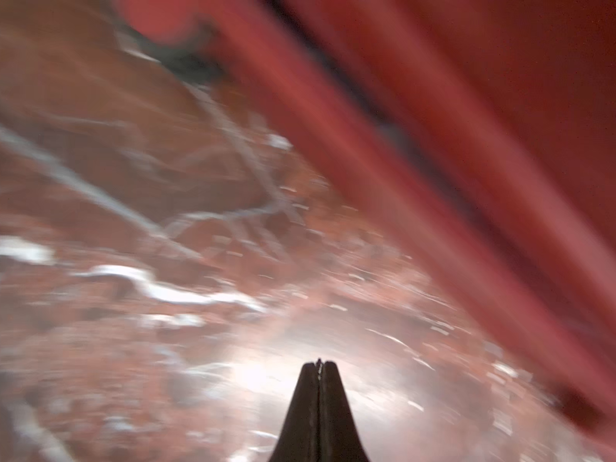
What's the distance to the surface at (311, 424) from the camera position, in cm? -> 6.7 cm
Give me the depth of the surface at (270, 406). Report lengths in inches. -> 7.6 in
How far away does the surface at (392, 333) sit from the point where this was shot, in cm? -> 20.1 cm
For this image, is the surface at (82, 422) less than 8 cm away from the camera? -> No
